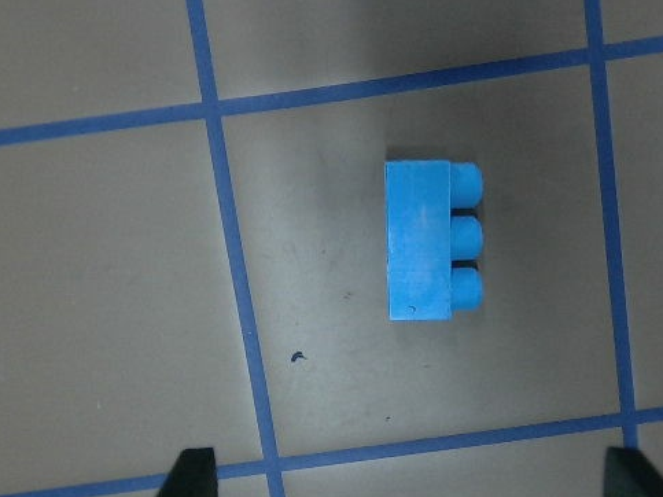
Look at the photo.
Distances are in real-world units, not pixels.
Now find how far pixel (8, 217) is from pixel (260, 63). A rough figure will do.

about 186 millimeters

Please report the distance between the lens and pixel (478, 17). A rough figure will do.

about 377 millimeters

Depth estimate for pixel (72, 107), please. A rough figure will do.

about 398 millimeters

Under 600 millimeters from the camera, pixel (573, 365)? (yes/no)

yes

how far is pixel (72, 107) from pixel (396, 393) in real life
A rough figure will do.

about 273 millimeters

